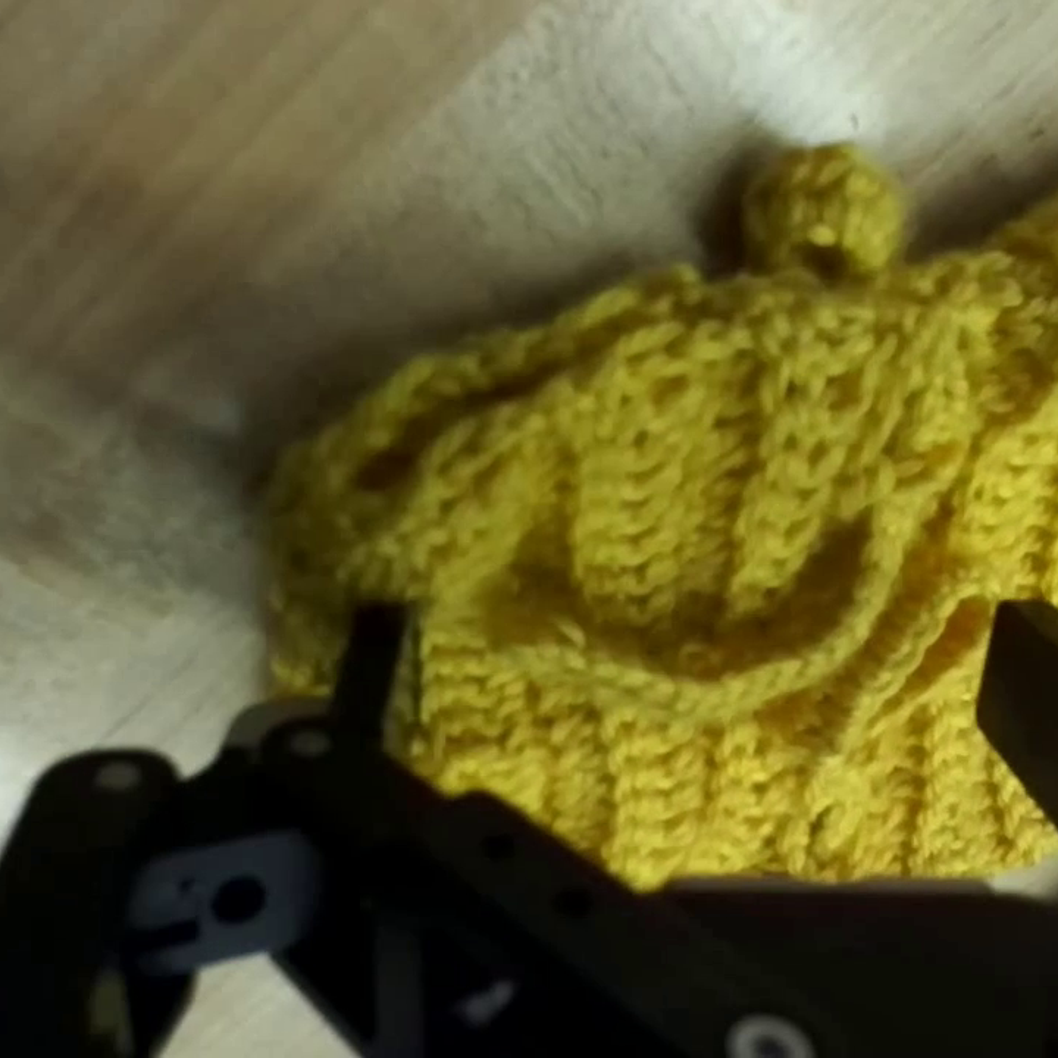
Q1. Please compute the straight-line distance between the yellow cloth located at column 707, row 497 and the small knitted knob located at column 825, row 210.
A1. Approximately 4.1 centimeters.

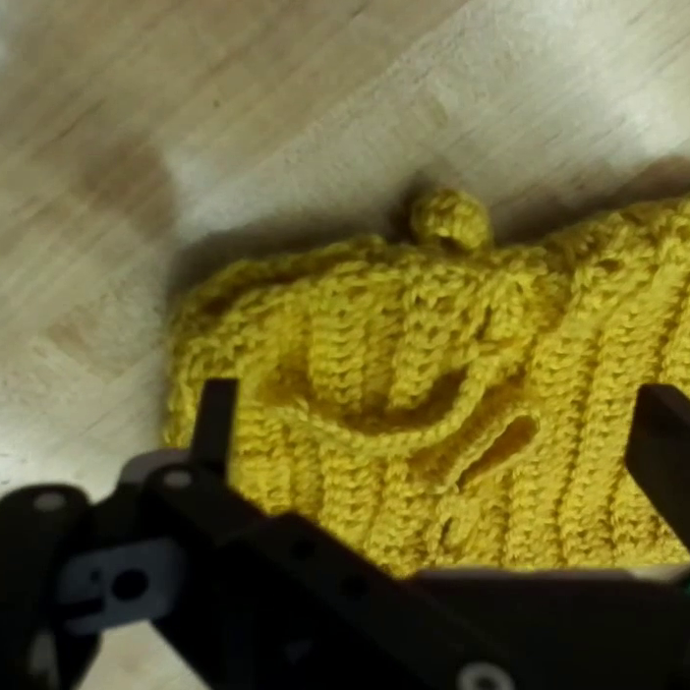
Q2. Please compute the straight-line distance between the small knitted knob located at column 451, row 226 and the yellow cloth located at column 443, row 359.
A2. Approximately 4.2 centimeters.

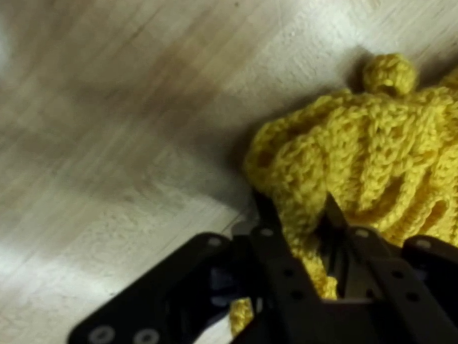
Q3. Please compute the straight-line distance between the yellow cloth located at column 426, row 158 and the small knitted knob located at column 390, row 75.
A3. Approximately 4.6 centimeters.

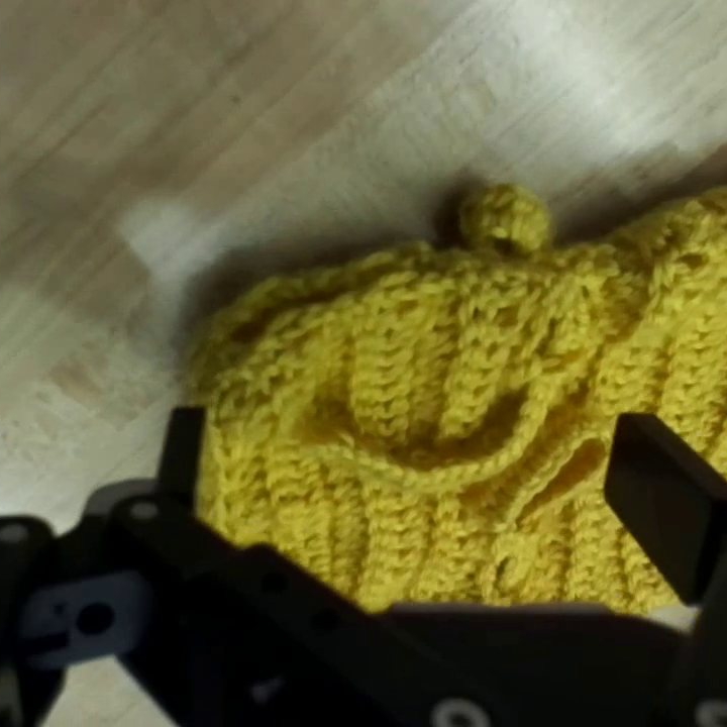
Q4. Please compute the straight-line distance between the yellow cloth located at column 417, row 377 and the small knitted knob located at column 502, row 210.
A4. Approximately 4.6 centimeters.

